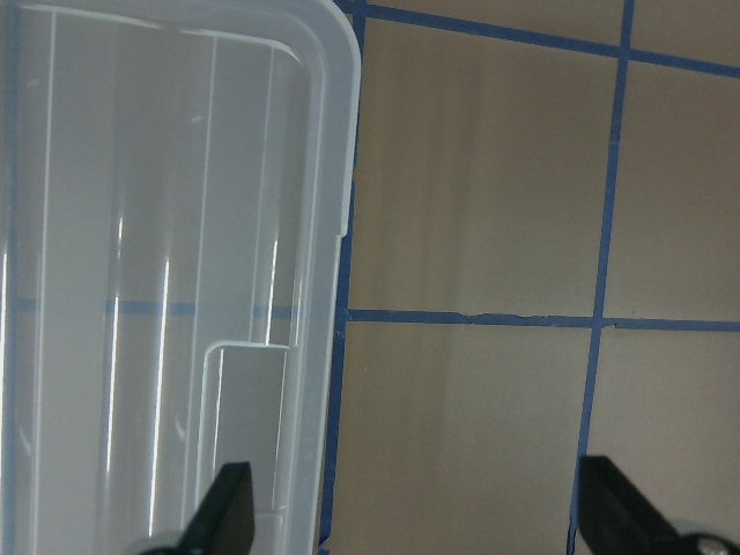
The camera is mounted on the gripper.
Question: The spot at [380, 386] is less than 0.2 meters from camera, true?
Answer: No

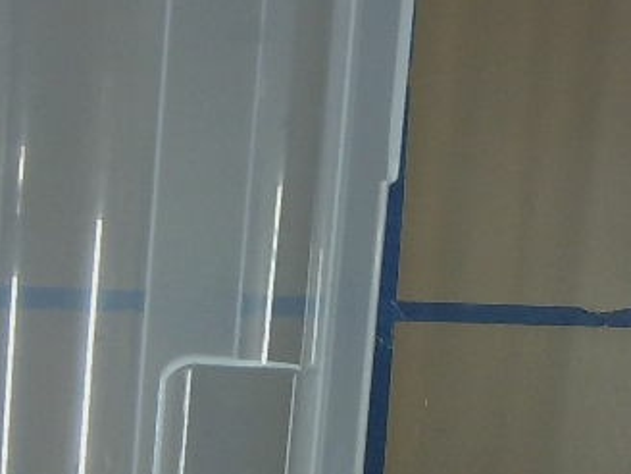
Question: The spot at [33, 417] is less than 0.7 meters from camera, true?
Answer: Yes

